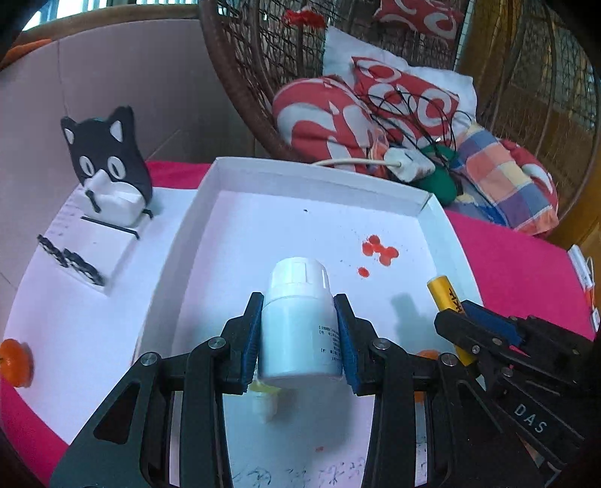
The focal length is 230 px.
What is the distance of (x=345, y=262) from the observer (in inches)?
8.04

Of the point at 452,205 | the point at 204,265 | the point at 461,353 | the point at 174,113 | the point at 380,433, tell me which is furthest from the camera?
the point at 174,113

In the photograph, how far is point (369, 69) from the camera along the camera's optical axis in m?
0.475

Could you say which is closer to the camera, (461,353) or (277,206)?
(461,353)

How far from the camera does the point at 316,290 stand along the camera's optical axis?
9.8 cm

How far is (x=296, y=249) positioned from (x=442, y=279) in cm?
12.4

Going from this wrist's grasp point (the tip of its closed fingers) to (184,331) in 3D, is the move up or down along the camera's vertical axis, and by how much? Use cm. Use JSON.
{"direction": "down", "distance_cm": 2.7}

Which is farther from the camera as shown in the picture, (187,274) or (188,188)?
(188,188)

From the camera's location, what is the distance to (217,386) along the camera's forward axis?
6.2 centimetres

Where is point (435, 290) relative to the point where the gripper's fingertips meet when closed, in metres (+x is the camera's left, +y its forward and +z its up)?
(-0.093, 0.004, 0.005)

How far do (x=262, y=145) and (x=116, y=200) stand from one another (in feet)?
0.595

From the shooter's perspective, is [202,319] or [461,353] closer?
[461,353]

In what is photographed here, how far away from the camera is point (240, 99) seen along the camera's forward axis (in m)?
0.224

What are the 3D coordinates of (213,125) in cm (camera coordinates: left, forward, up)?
(26.9, 63.0, 38.2)

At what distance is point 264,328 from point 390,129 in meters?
0.624

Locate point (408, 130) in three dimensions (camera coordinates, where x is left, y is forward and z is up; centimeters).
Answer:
(-30.6, 53.3, 31.9)

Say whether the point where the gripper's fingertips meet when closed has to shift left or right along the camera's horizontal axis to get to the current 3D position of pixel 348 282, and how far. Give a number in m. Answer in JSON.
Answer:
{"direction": "right", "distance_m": 0.043}

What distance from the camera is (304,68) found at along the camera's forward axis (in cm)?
48.9

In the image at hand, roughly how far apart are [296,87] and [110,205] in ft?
0.942

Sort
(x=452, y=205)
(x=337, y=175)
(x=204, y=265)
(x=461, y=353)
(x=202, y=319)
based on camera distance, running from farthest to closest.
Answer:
(x=452, y=205) → (x=337, y=175) → (x=204, y=265) → (x=202, y=319) → (x=461, y=353)

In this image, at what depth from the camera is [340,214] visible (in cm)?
24.2

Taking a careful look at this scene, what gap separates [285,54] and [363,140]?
36.6 cm

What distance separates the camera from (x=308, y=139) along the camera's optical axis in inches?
10.70

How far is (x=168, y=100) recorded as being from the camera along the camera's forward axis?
1.217ft

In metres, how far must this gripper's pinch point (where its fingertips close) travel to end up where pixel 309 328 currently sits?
0.047

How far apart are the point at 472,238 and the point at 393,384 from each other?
0.305 metres

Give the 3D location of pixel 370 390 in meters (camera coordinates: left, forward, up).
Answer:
(-0.024, 0.063, -0.048)
